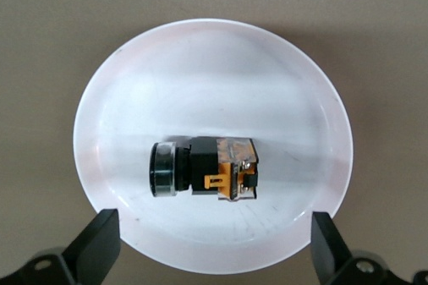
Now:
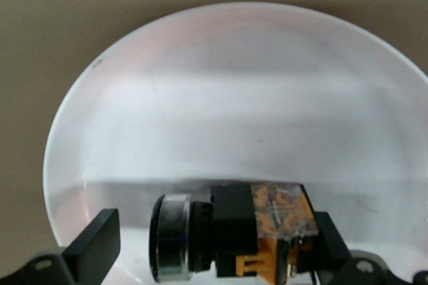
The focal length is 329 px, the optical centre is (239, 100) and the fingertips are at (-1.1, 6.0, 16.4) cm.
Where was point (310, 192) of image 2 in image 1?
[255, 142]
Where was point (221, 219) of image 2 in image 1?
[195, 154]
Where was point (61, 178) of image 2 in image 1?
[84, 131]
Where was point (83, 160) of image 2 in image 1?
[99, 121]
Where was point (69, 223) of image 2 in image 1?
[87, 164]
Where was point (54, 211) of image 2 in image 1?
[78, 154]
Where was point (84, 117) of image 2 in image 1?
[103, 90]
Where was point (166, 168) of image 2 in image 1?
[157, 128]
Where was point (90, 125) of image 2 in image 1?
[106, 97]
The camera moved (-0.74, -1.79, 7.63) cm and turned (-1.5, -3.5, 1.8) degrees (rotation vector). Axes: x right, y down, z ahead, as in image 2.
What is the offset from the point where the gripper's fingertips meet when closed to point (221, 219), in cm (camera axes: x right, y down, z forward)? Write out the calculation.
Same point in image 1: (195, 154)
Lens distortion: small
Without the rotation = (195, 154) rotated by (1.5, 3.5, -1.8) degrees = (217, 146)
Parallax in y = 146 - 219 = -73 px
Pixels from centre = 146 - 100 = 46 px
Depth = (focal length · move down - pixels from centre · move ahead) / parallax = (329 · (-1.79) - 46 · 7.63) / (-73) = (-588.91 - 350.98) / (-73) = -939.89 / (-73) = 12.9 cm
Right of the camera = (x - centre x) · depth / focal length = (221 - 239) · 12.9 / 329 = -0.7 cm
Down from the camera = (y - centre y) · depth / focal length = (219 - 100) · 12.9 / 329 = 4.7 cm
Offset = (right, down, depth) - fingertips = (-0.7, 4.7, 12.9) - (-1.1, 6.0, 16.4) = (0.4, -1.3, -3.5) cm
Between the fingers? maybe
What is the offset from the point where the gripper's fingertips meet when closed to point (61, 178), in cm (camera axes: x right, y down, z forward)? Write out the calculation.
Same point in image 1: (84, 131)
Lens distortion: small
Without the rotation = (84, 131) rotated by (1.5, 3.5, -1.8) degrees = (109, 126)
Parallax in y = 126 - 178 = -52 px
Pixels from centre = 126 - 100 = 26 px
Depth = (focal length · move down - pixels from centre · move ahead) / parallax = (329 · (-1.79) - 26 · 7.63) / (-52) = (-588.91 - 198.38) / (-52) = -787.29 / (-52) = 15.1 cm
Right of the camera = (x - centre x) · depth / focal length = (61 - 239) · 15.1 / 329 = -8.2 cm
Down from the camera = (y - centre y) · depth / focal length = (178 - 100) · 15.1 / 329 = 3.6 cm
Offset = (right, down, depth) - fingertips = (-8.2, 3.6, 15.1) - (-1.1, 6.0, 16.4) = (-7.1, -2.4, -1.3) cm
Between the fingers? no
